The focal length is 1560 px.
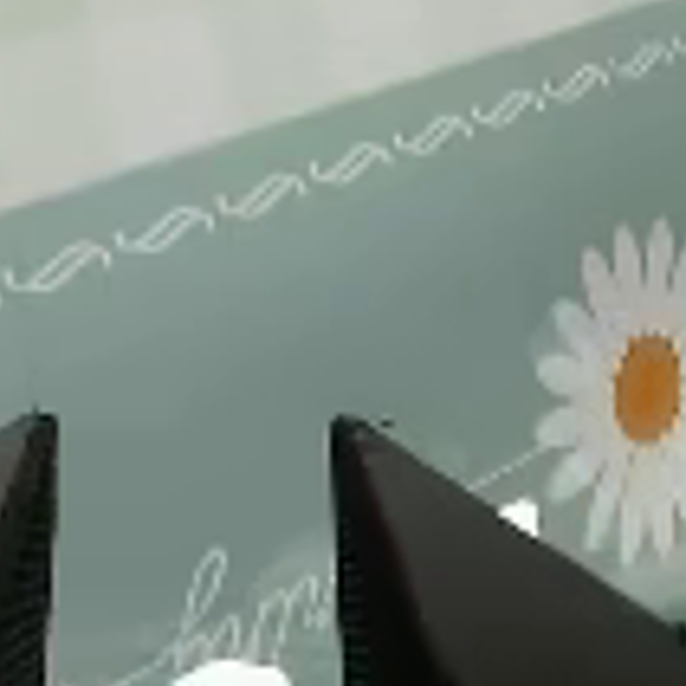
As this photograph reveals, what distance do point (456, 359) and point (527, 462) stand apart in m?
0.05

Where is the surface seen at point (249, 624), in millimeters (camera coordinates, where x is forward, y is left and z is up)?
(451, 27, -80)

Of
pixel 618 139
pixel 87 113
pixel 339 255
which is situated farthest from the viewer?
pixel 618 139

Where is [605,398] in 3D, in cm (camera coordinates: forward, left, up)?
(54.9, -9.0, -1.9)

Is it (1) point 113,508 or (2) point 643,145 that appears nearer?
(1) point 113,508

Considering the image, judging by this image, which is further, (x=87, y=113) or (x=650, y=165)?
(x=650, y=165)

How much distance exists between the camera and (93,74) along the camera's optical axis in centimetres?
39.5

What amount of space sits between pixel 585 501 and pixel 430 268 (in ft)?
0.37

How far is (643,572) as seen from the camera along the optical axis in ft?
1.88

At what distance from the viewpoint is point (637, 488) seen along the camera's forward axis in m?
0.57

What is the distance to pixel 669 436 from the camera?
1.891 feet

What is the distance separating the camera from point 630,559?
568 mm

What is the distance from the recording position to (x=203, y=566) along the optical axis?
43.8 centimetres

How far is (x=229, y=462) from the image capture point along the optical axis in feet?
1.45

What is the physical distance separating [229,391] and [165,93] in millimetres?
86

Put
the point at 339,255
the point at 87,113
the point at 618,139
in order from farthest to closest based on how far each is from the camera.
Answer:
the point at 618,139, the point at 339,255, the point at 87,113

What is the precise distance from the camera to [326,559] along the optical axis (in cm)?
46.9

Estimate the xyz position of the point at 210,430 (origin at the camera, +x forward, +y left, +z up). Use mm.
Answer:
(434, 37, -24)

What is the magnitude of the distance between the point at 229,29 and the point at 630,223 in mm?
188

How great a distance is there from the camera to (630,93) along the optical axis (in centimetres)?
54.3

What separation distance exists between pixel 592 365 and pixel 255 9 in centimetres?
18.7

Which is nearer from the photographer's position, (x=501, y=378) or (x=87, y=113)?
(x=87, y=113)

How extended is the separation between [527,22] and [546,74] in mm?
19
